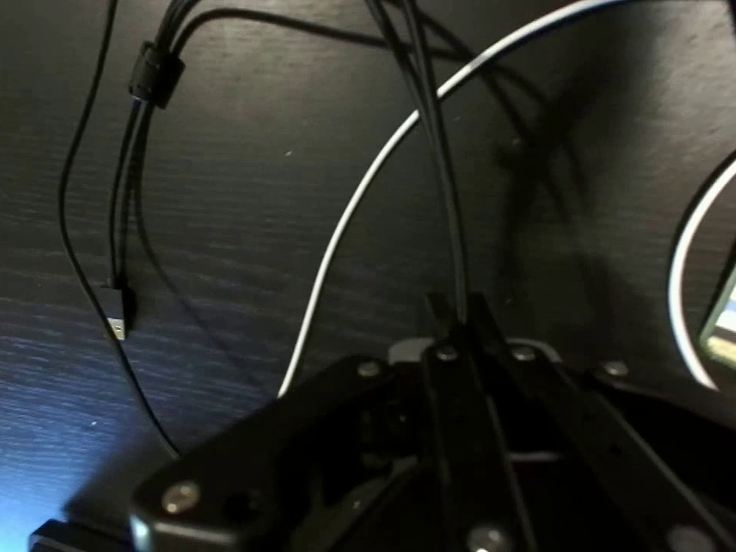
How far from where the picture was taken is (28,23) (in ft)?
0.92

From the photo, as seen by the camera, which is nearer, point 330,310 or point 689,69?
point 689,69

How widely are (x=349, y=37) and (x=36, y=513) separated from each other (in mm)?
361

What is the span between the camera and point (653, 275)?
0.24 meters

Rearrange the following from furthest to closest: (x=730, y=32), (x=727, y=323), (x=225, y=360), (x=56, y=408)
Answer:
1. (x=56, y=408)
2. (x=225, y=360)
3. (x=727, y=323)
4. (x=730, y=32)

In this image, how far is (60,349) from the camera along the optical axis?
0.33 metres

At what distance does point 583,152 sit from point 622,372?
0.14m

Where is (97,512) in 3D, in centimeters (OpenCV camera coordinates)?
(-17.3, 15.2, 35.6)

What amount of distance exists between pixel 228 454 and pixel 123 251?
23.9cm

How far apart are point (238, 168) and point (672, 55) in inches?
7.53

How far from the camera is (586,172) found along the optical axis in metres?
0.24

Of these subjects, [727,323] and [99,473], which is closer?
[727,323]

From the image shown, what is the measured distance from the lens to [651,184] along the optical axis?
23.2 cm

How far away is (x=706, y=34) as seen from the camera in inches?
8.46

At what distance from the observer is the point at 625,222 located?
238 millimetres

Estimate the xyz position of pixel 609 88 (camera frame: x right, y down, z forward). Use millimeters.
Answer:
(96, -75, 227)

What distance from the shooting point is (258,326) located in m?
0.29
